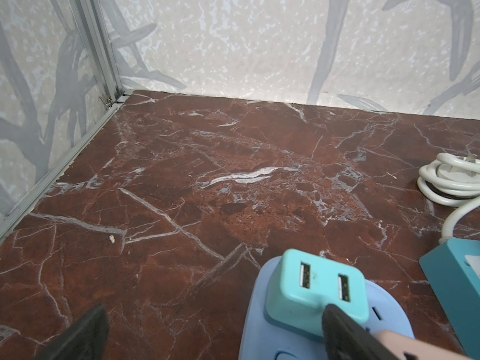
From the jaws, how far left or right is the teal power strip @ (469, 305)? Measure in metres. Tell me briefly.
Answer:
Close to 0.181 m right.
How far should you strafe to line up with the teal adapter @ (312, 282)? Measure in metres. Tell me briefly.
Answer:
It comes to 0.048 m right.
Advance the TCP 0.021 m along its approach direction: would it remain short of the teal power strip @ (469, 305)? Return a boolean.
Answer:
True
Up or down from the gripper's aim in the wrist cam: how far to the teal adapter @ (312, 282)? Measure in metres. Tell me briefly.
Answer:
Move 0.004 m up.
